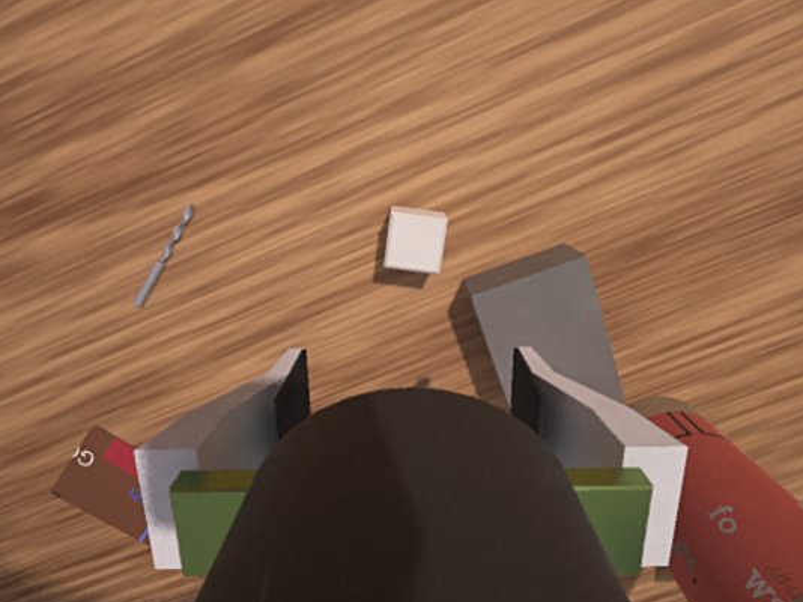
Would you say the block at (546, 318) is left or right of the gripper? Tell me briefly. Going by the photo, right.
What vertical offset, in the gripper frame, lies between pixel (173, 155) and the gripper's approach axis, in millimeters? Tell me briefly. Looks like 68 mm up.
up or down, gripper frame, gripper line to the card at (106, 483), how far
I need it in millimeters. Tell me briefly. 110 mm down in the wrist view.
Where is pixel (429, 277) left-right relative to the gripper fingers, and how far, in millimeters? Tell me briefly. For pixel (429, 277): 10 mm right.
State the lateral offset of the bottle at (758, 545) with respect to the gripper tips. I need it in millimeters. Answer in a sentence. That's 122 mm right.
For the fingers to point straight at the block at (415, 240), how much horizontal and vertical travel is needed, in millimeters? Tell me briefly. 3 mm right and 33 mm up, roughly.
